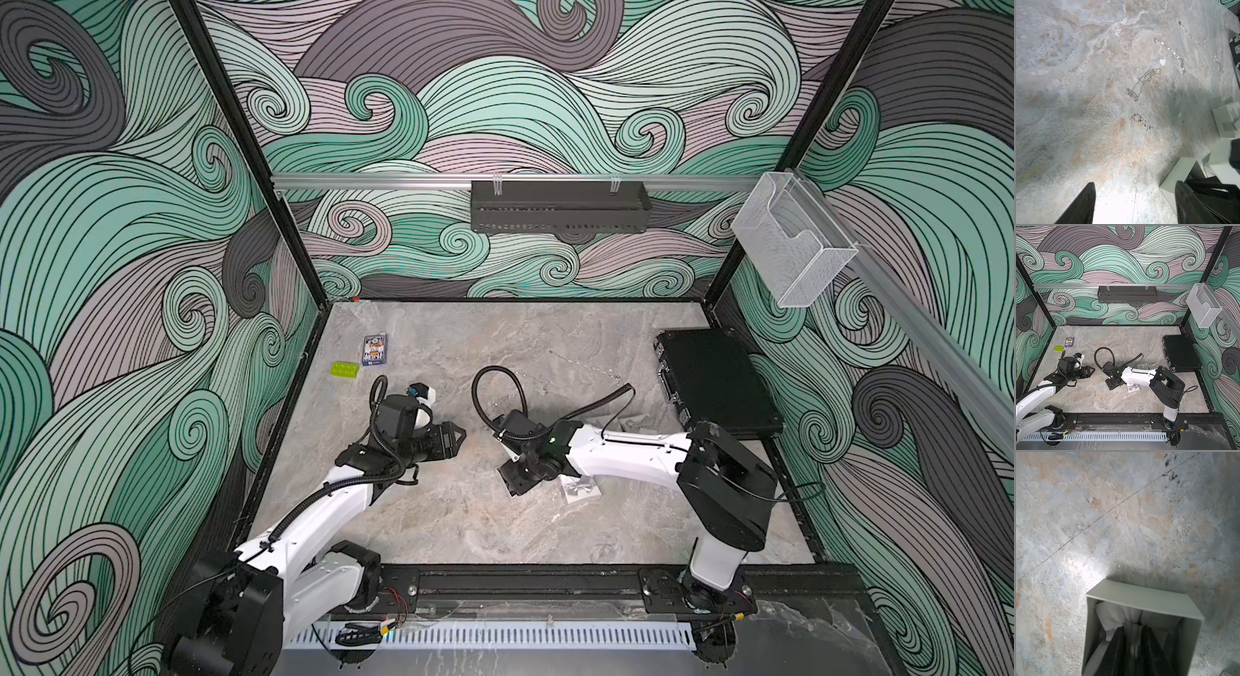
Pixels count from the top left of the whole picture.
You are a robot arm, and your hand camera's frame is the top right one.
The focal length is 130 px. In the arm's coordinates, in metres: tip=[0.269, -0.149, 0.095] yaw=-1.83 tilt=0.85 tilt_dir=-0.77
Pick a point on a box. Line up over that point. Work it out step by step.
Box: at (1178, 174)
Where the gripper would land: (1103, 169)
Error right in the picture ≈ 0.126 m
Error up in the picture ≈ -0.016 m
Picture right, in the arm's axes = (cos(yaw), sin(yaw)) = (cos(-1.83), sin(-1.83)) = (-0.256, -0.967)
Picture up, in the arm's axes = (-sin(yaw), cos(yaw)) = (0.967, -0.256)
Move = error right · picture right + error up · picture up = 0.126 · (-0.256, -0.967) + (-0.016) · (0.967, -0.256) = (-0.048, -0.118) m
New position = tip + move = (0.269, -0.149) + (-0.048, -0.118) = (0.221, -0.267) m
Distance to move = √((-0.048)² + (-0.118)²) = 0.127 m
Lined up to begin with (within 0.02 m)? 0.127 ≥ 0.02, so no
